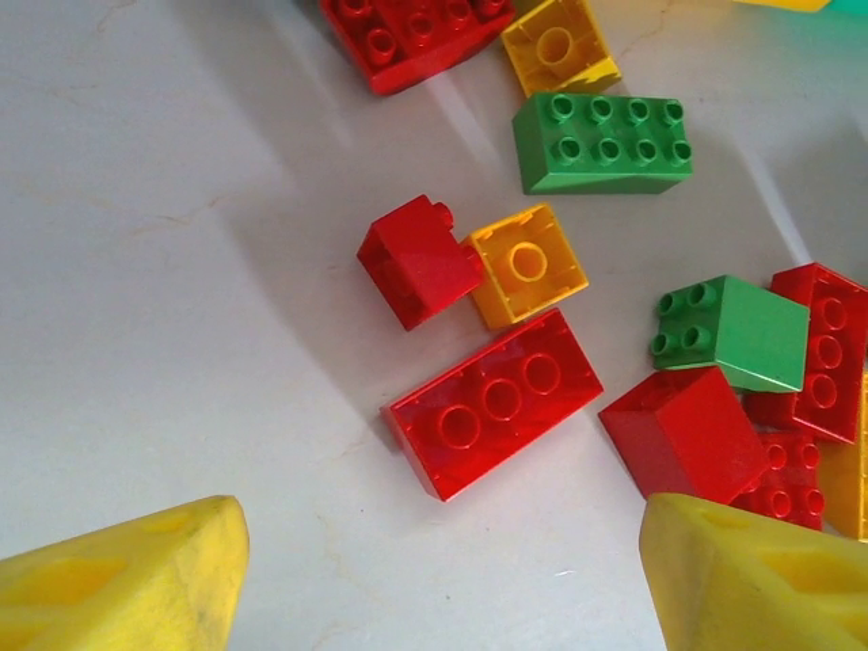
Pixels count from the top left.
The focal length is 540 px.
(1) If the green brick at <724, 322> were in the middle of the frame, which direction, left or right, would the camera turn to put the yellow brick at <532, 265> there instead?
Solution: Left
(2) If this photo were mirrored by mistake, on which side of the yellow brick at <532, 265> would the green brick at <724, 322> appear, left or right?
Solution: Left
